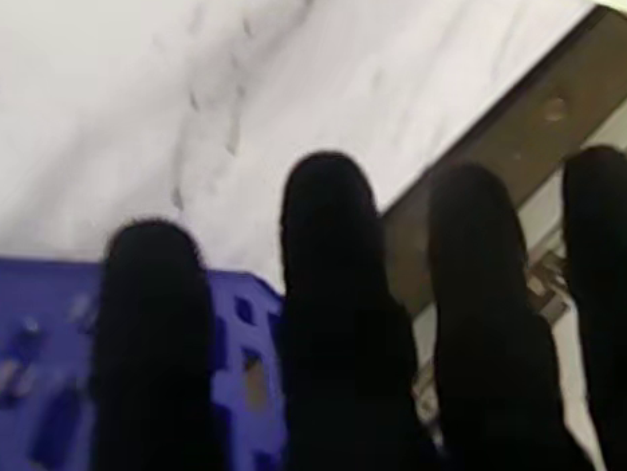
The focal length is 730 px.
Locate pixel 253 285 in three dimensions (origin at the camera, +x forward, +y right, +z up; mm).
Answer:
(354, -25, -23)

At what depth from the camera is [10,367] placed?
222 mm

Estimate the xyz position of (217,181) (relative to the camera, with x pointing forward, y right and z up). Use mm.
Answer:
(307, -36, 21)

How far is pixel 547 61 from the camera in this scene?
0.412 m

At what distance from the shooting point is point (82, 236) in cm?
28.1

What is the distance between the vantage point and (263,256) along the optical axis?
36.1 centimetres

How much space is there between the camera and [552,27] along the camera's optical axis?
39.3cm

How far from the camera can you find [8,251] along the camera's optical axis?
0.264 metres

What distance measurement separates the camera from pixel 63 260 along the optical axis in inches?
11.08

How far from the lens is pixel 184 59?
25.6cm

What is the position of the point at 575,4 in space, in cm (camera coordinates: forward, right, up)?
(39.2, 14.8, 13.1)

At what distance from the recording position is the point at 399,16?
30.7 cm
